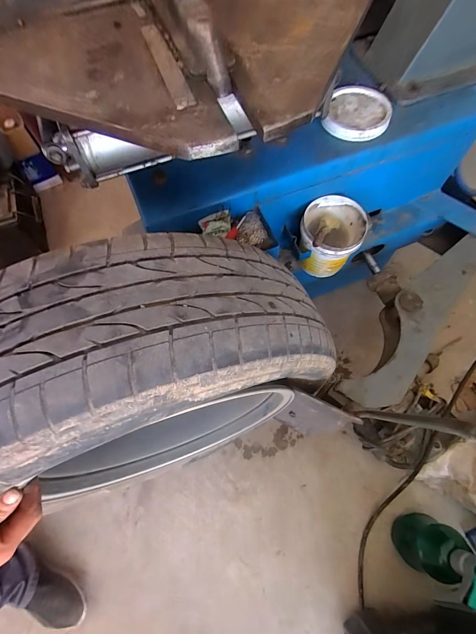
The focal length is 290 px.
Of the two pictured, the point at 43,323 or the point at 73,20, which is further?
the point at 73,20

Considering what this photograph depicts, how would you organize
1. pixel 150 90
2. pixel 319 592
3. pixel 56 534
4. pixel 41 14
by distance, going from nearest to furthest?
pixel 150 90
pixel 41 14
pixel 319 592
pixel 56 534

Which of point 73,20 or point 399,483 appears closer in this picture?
point 73,20

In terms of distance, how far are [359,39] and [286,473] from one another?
105.7cm

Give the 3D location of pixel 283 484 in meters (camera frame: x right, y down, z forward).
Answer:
(0.130, 0.485, 0.750)

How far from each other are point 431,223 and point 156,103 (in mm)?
691

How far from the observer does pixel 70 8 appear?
0.399 m

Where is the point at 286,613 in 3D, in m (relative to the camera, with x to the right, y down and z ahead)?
(0.122, 0.743, 0.609)

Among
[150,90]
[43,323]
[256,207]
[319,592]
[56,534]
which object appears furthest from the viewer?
[56,534]

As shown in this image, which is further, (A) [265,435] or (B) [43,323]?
(A) [265,435]

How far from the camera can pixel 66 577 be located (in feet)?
2.096

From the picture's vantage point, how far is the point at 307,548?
2.210 ft

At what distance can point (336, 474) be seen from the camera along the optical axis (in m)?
0.750

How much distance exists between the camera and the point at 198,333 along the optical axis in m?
0.270

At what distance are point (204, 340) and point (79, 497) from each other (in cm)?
55.0

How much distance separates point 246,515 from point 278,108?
0.854 meters

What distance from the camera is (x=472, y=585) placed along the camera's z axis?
452mm

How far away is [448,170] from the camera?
72.5cm

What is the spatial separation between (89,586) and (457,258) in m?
1.204

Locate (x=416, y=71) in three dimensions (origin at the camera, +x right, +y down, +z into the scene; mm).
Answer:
(360, -477, 652)

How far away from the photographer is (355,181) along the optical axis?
0.611 m

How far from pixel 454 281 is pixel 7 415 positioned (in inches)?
32.12

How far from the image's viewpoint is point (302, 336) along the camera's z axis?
346mm
